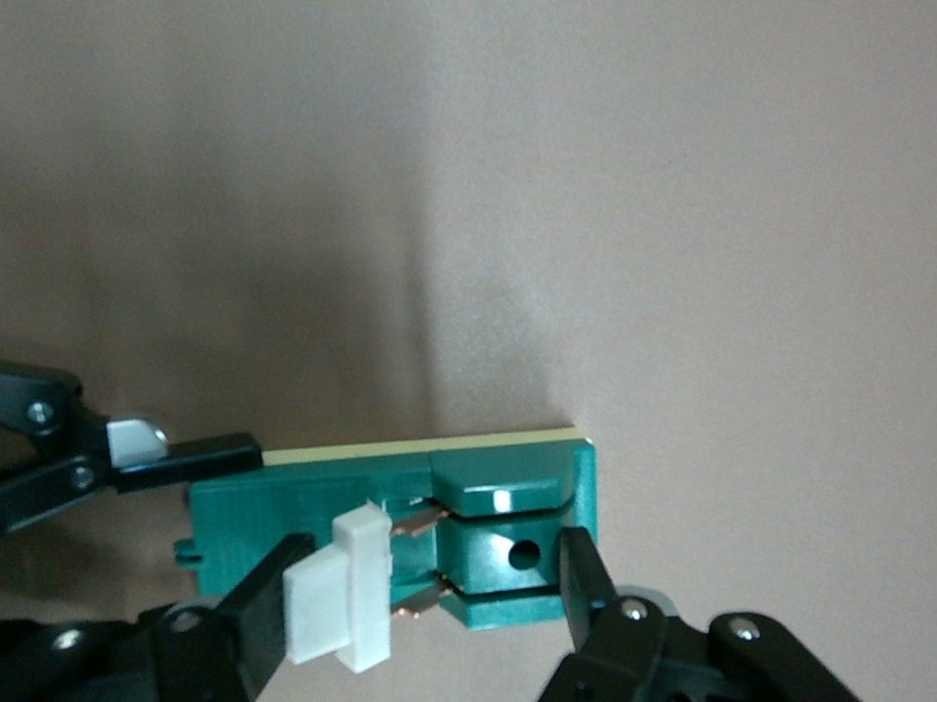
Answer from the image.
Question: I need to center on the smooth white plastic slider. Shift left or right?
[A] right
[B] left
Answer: [B]

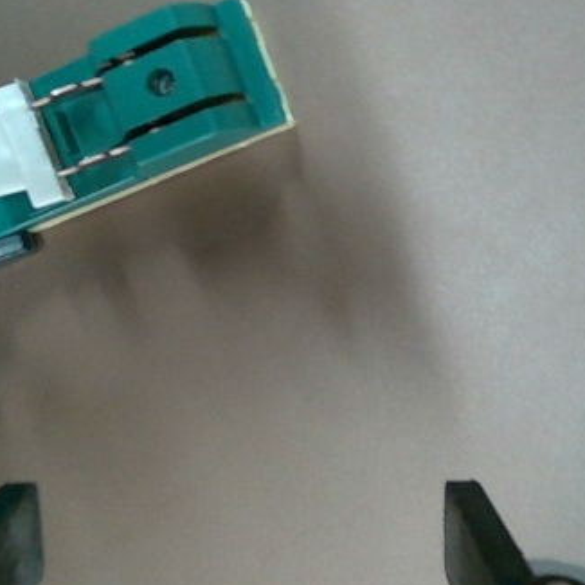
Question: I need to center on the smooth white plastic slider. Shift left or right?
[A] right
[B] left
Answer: [B]

